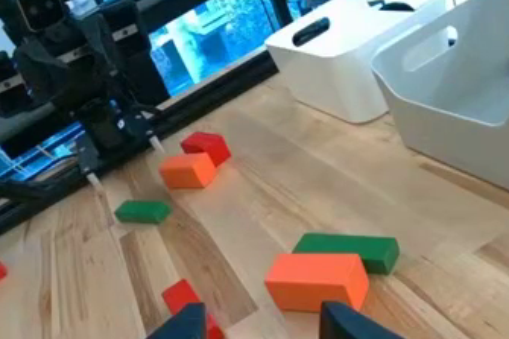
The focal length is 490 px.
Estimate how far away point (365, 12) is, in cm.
61.6
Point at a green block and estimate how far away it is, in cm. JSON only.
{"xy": [376, 250], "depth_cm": 34.0}
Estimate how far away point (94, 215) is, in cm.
65.3
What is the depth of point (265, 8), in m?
3.34
